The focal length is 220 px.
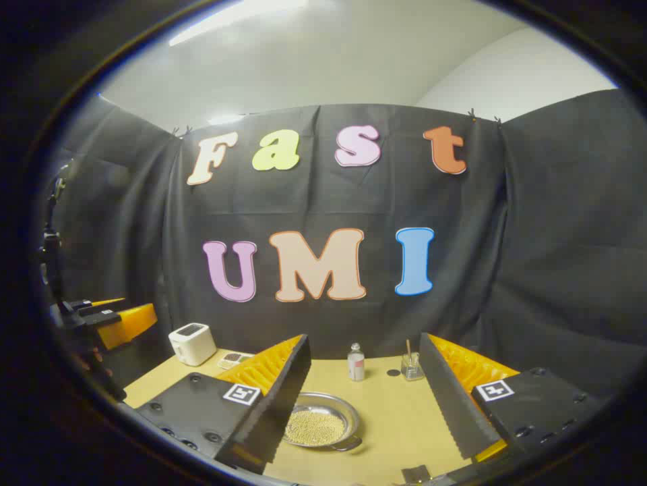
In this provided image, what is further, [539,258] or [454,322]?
[454,322]

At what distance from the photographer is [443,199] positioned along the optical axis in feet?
2.632

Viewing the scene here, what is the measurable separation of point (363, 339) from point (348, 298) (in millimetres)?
226

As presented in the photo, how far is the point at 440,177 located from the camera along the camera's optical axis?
2.651ft

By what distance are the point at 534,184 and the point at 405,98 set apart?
2.196 m

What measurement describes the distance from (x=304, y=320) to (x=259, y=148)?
89.4cm

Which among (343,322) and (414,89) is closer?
(343,322)

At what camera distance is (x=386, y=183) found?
83.0 cm

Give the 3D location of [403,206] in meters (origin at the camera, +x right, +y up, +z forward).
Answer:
(0.318, 0.168, 0.817)

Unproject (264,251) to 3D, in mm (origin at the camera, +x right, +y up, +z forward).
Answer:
(-245, -38, 869)

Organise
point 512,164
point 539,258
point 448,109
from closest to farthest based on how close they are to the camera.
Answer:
point 539,258 < point 512,164 < point 448,109

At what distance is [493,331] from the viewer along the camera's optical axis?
67.0cm

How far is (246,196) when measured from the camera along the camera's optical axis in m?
0.894

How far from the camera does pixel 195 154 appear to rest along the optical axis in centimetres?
96.6

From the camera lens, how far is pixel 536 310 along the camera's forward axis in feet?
1.519

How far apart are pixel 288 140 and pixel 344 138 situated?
25.1 cm

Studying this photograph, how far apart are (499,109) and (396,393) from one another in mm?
1787

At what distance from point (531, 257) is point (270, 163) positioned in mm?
1192

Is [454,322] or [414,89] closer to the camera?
[454,322]

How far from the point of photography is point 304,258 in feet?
2.760

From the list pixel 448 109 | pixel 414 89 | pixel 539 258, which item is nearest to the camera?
pixel 539 258

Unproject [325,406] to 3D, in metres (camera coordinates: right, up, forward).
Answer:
(-0.027, -0.552, 0.476)

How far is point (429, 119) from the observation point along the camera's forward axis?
837 millimetres
